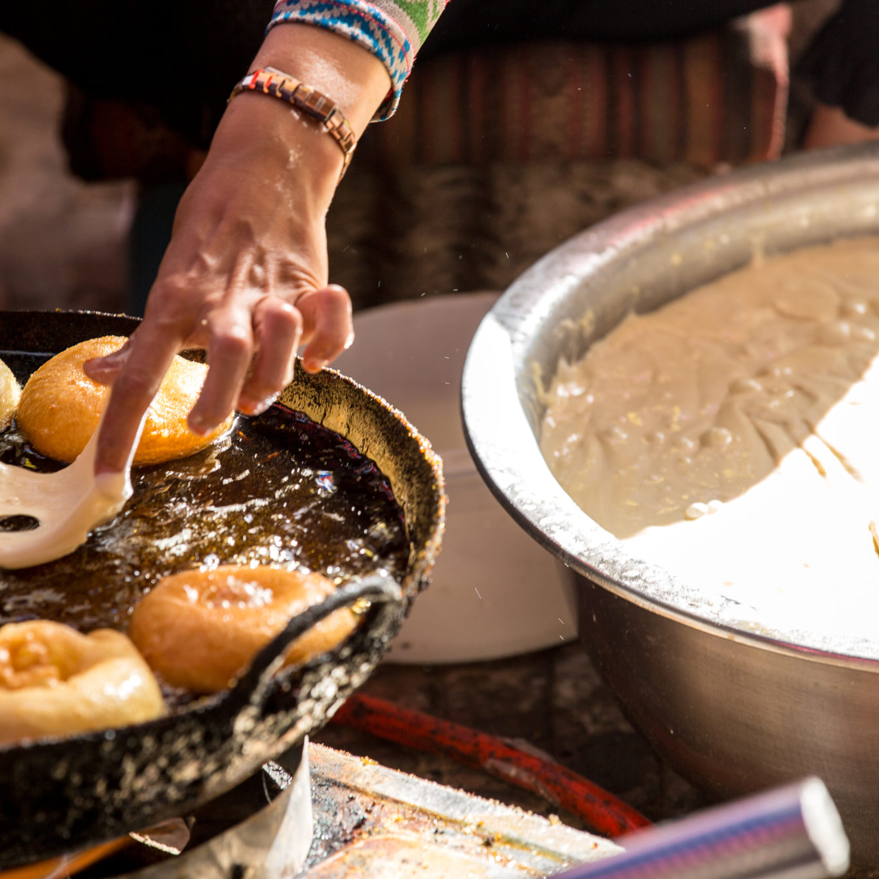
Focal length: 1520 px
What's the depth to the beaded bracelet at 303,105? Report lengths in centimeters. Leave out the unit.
74.3

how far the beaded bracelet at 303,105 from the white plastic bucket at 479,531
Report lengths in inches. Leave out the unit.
17.4

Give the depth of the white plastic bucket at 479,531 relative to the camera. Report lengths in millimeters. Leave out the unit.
1101

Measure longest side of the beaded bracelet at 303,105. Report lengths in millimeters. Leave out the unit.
62

